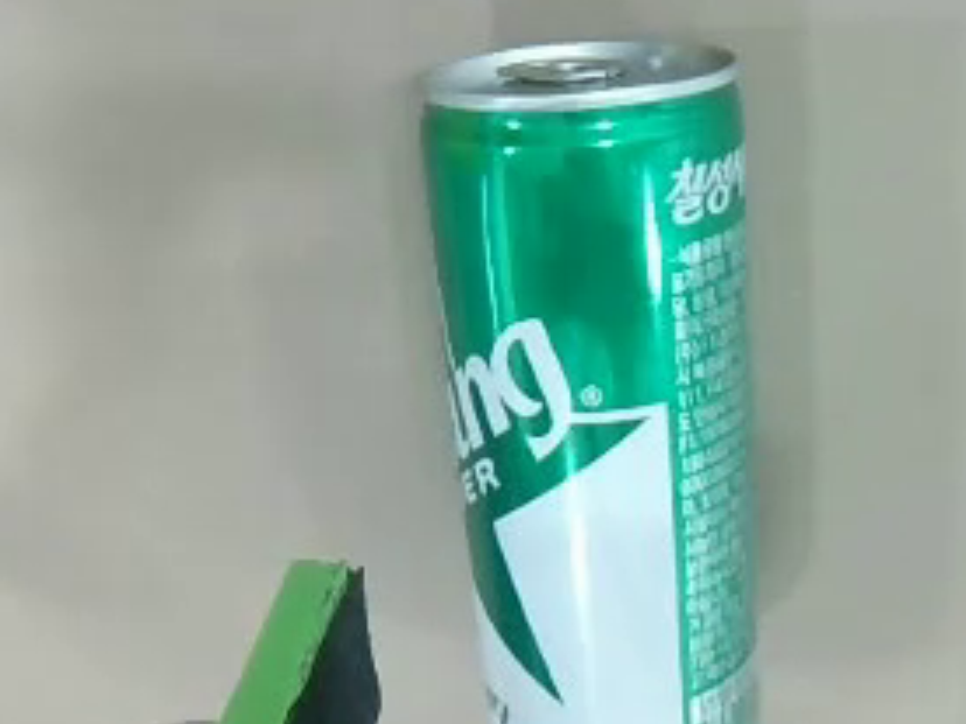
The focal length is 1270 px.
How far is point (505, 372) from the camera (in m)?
0.194
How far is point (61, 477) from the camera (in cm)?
25.6
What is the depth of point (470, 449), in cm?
20.4
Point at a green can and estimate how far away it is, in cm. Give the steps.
Location: (589, 435)
Opposite edges: (452, 428), (749, 418)
Span in pixels = √((749 − 452)² + (428 − 418)²) = 297 px
Real span ≈ 4.8 cm
Distance = focal length × real span / span in pixels = 1270 × 4.8 / 297 = 20.5 cm
